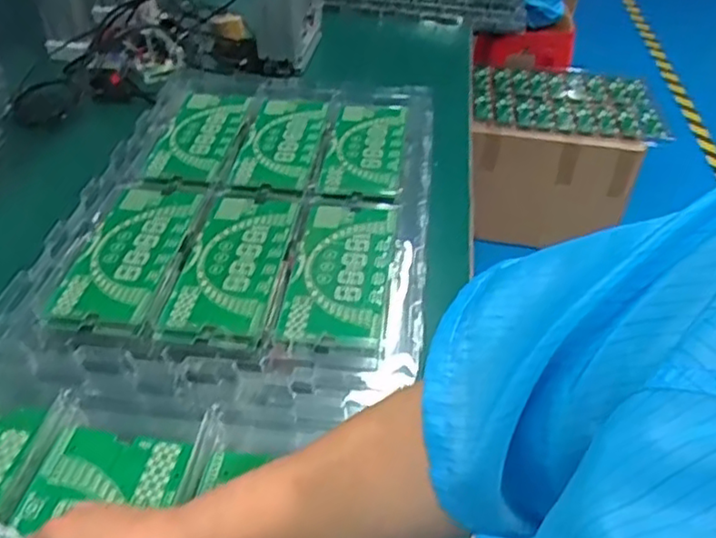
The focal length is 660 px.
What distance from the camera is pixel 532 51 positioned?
2.096 meters

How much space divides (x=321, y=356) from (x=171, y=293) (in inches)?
7.28

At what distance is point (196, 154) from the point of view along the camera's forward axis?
939 mm

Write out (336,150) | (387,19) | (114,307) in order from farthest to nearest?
(387,19), (336,150), (114,307)

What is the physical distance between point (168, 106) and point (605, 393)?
36.35 inches

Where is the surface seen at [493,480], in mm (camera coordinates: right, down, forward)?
(66, 102, 319)

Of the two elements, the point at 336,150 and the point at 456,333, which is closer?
the point at 456,333

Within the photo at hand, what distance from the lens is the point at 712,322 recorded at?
0.646 feet

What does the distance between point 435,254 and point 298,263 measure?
0.648 meters

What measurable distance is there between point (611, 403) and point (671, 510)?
8.1 cm

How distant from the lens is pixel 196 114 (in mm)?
1008

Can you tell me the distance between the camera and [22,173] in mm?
1078

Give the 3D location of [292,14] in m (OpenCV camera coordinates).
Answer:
(-0.116, -0.446, 1.158)

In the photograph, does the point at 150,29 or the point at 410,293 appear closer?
the point at 410,293

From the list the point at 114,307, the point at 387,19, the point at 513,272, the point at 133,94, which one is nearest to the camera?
the point at 513,272

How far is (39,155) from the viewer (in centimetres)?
109.9

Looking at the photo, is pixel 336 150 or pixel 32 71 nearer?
pixel 336 150

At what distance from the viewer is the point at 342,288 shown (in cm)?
74.2

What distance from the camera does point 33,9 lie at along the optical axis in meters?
1.194

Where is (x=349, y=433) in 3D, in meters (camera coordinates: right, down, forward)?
(-0.005, 0.094, 0.379)

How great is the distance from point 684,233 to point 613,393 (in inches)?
2.69

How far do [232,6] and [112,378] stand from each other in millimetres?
877

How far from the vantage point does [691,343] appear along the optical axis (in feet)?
0.661
